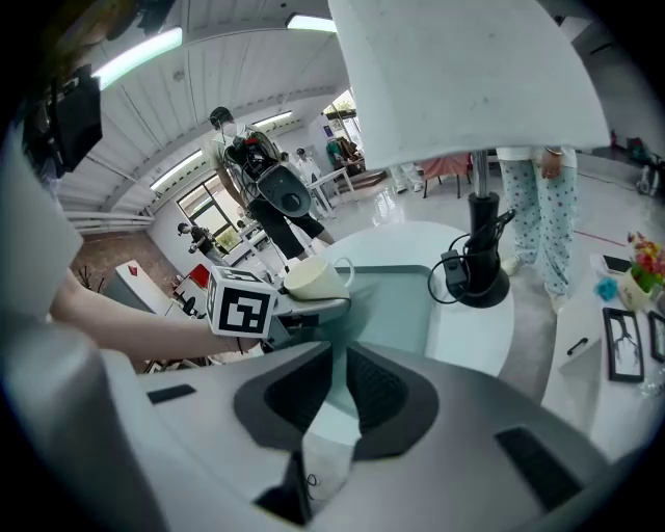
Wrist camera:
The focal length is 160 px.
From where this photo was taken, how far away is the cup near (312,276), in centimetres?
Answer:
23.1
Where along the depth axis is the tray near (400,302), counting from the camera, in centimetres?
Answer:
23.5
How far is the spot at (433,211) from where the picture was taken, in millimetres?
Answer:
1621
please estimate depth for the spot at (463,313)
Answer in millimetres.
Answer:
174
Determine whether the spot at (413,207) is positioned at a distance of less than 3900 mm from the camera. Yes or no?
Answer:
Yes
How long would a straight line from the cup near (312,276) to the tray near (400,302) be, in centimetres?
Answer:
14.5
